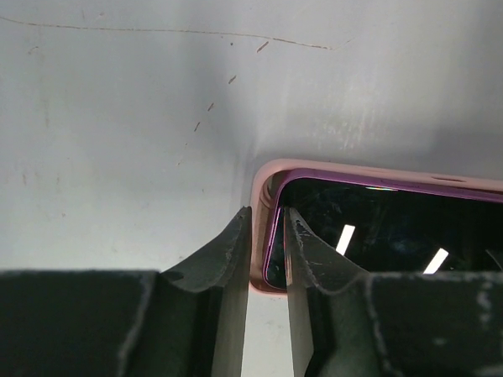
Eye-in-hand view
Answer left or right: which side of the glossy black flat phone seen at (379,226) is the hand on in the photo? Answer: left
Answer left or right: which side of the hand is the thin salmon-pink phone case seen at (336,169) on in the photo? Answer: right
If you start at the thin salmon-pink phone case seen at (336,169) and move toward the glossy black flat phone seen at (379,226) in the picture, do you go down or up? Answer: down
